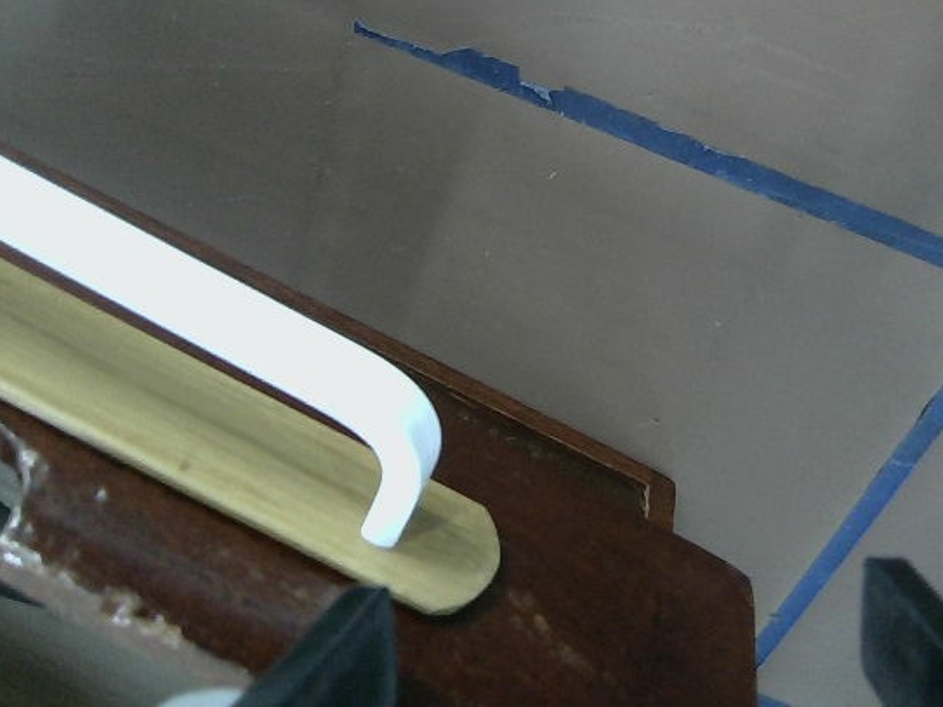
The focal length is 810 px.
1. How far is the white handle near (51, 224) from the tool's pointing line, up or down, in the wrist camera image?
up: 7.0 centimeters
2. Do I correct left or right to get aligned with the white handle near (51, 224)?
left
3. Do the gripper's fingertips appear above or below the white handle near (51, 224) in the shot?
below
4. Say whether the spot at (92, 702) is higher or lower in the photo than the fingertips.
lower
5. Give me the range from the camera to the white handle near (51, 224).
15.8 centimeters
